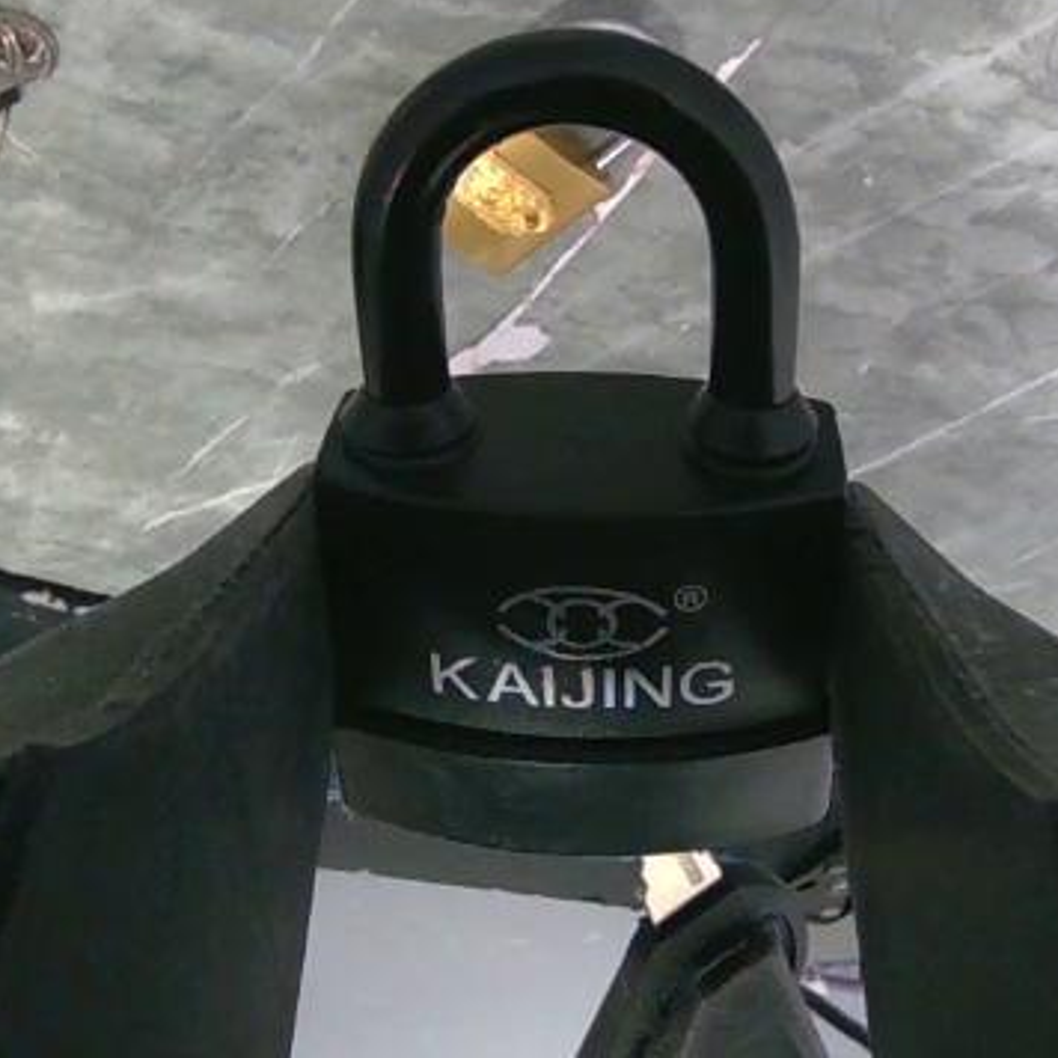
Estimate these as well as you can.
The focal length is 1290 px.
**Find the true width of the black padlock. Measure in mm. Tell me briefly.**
I'd estimate 53 millimetres.

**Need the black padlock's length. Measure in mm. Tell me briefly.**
84 millimetres.

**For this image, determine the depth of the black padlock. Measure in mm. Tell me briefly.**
Depth: 121 millimetres.

